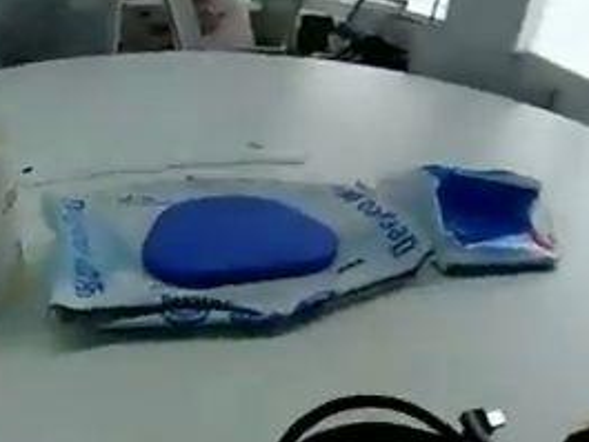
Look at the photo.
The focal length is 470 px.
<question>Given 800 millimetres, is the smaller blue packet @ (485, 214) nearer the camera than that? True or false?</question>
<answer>true</answer>
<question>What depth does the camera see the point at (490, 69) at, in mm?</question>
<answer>2565 millimetres</answer>
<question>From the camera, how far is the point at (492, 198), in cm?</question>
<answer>34.9 centimetres</answer>
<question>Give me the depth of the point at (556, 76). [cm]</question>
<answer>223.4 centimetres</answer>
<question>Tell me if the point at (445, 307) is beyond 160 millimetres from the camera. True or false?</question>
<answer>true</answer>
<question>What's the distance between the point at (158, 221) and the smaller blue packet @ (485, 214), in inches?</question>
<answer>9.3 inches</answer>
